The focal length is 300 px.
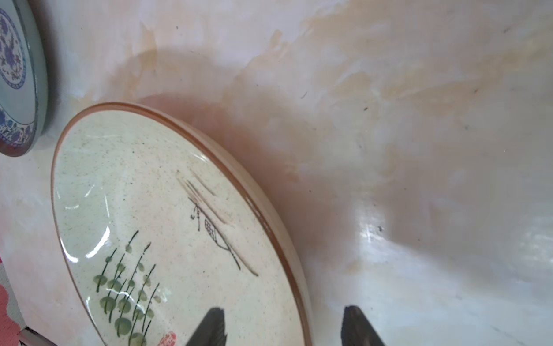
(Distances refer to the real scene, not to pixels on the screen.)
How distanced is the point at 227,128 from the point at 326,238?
0.217 ft

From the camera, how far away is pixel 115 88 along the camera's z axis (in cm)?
17.7

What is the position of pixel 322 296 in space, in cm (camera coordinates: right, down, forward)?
(2.2, 5.4, 14.3)

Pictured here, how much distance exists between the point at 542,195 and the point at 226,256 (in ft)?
0.435

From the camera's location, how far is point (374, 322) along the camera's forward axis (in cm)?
13.2

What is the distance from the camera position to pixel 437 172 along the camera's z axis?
101 mm

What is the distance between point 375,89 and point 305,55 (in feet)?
0.097

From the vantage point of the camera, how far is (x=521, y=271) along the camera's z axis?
97mm

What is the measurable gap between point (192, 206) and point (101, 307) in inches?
4.28

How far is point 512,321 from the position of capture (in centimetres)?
10.3

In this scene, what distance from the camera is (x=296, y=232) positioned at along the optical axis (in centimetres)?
13.9

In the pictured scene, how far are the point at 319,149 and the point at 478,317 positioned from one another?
0.081 meters

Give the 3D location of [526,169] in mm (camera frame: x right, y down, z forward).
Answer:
(76, -1, 88)

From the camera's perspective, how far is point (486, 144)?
9.1 centimetres

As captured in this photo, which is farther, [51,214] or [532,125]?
[51,214]

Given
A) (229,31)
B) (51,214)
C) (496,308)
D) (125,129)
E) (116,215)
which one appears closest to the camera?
(496,308)

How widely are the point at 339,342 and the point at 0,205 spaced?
0.393m

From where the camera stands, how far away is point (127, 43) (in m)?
0.160

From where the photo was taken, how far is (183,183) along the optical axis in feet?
0.525

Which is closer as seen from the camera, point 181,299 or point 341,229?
point 341,229

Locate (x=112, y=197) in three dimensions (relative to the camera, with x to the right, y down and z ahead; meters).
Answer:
(-0.103, 0.014, 0.190)

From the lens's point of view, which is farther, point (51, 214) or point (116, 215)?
point (51, 214)

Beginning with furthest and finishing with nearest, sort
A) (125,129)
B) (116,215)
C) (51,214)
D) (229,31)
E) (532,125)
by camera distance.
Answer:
(51,214) → (116,215) → (125,129) → (229,31) → (532,125)
